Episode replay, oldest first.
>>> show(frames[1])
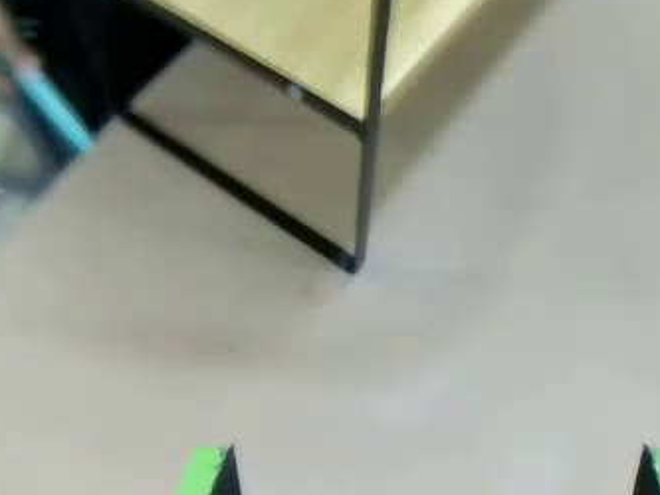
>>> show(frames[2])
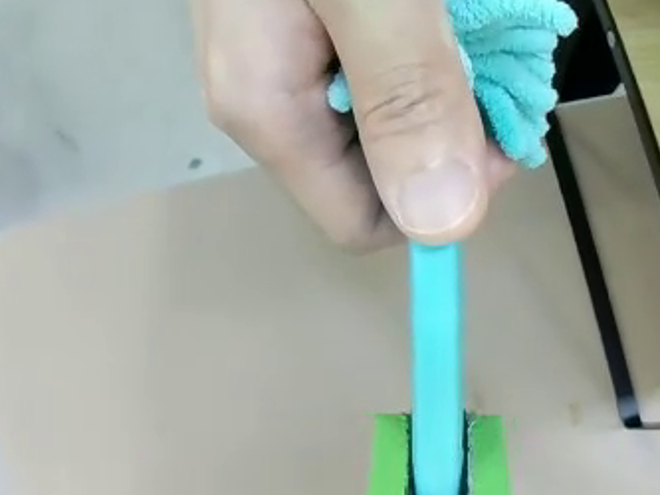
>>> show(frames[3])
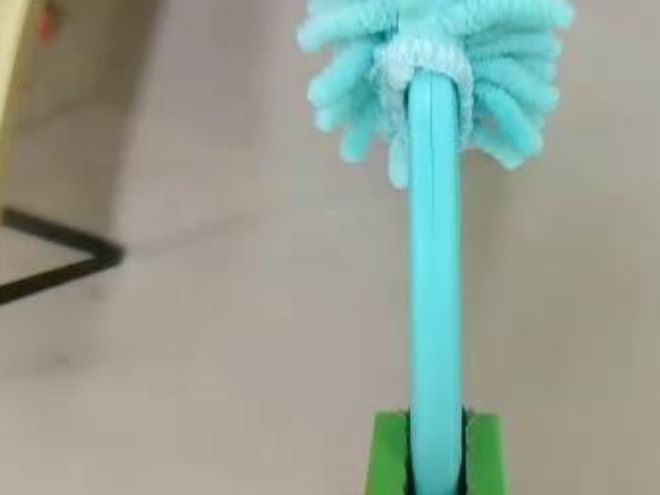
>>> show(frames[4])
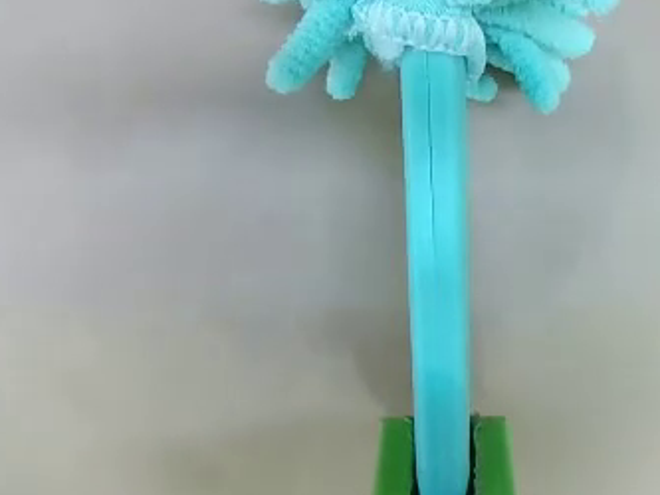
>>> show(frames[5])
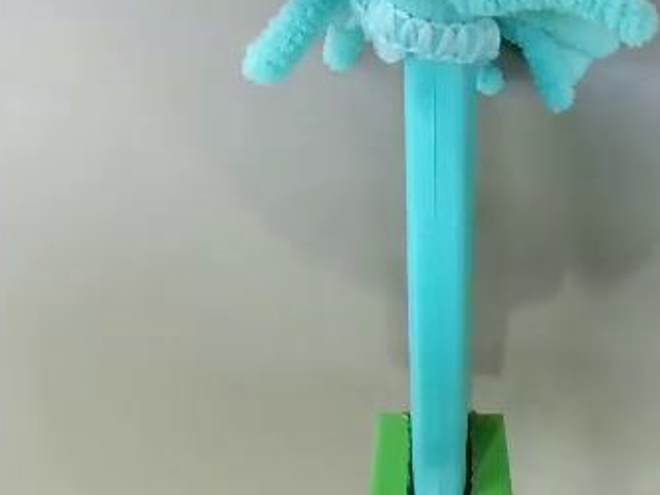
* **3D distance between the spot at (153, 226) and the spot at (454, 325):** 9.4 centimetres.
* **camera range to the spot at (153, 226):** 18.2 centimetres.
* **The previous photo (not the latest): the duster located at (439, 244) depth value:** 12.2 centimetres.
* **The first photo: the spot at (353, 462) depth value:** 39.3 centimetres.
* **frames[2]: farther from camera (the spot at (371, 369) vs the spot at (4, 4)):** The spot at (4, 4).
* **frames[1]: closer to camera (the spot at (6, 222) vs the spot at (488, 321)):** The spot at (488, 321).
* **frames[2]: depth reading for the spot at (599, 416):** 38.6 centimetres.
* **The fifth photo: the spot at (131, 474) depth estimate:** 21.0 centimetres.
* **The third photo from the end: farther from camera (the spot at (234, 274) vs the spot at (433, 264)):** The spot at (234, 274).
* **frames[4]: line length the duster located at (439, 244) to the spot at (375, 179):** 4.9 centimetres.
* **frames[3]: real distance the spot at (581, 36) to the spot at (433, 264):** 32.0 centimetres.
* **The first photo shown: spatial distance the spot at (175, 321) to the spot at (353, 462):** 13.6 centimetres.
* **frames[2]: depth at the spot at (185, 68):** 151.3 centimetres.
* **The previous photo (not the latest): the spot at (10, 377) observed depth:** 17.7 centimetres.
